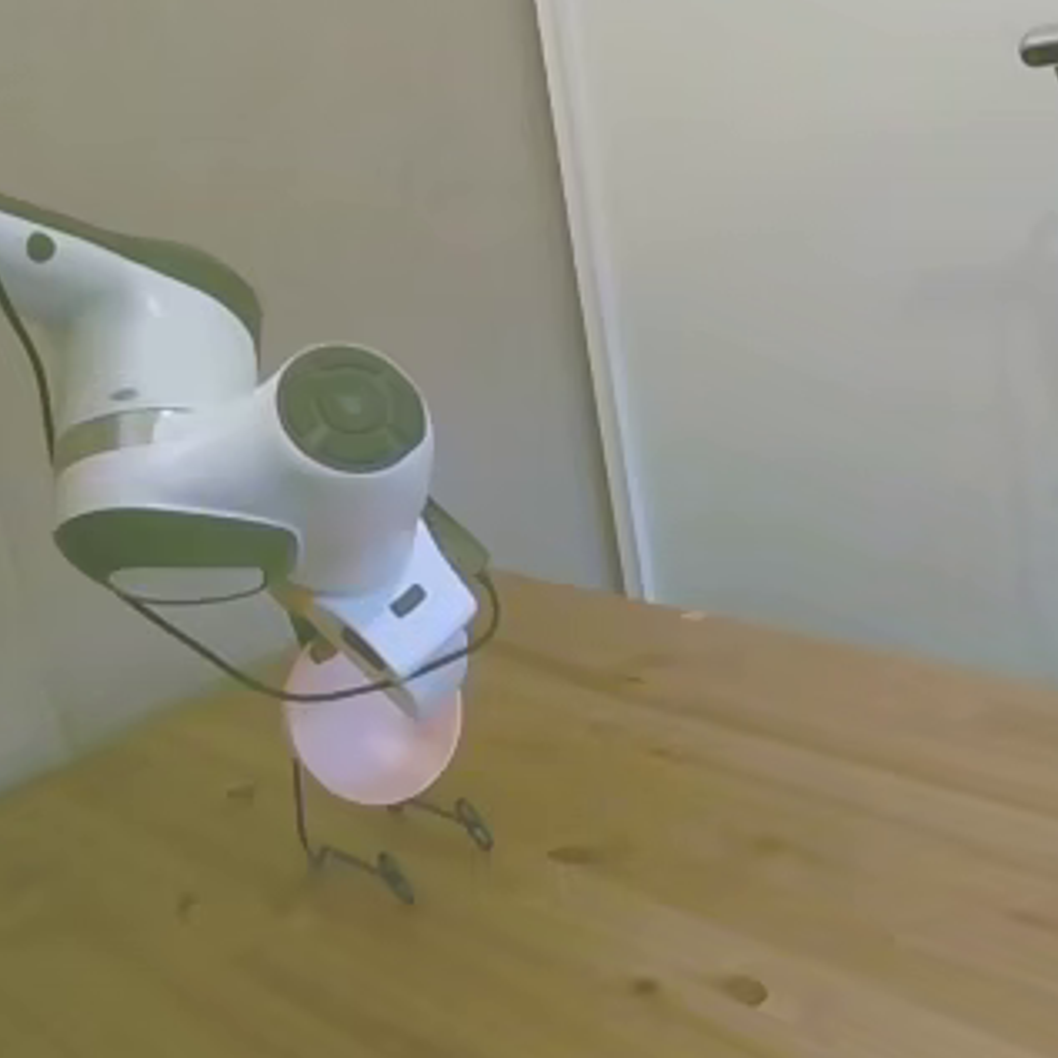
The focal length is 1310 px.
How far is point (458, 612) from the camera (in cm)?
73.7
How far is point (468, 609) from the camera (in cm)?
74.1
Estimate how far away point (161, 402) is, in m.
0.617
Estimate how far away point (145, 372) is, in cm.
62.2
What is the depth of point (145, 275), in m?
0.640
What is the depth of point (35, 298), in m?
0.617
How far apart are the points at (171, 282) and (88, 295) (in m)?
0.039
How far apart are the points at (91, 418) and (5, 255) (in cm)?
8.3
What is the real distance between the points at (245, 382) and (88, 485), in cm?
9.2
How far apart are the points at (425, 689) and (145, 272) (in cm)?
27.3
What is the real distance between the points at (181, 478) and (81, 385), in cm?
7.8
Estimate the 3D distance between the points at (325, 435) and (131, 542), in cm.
10.0
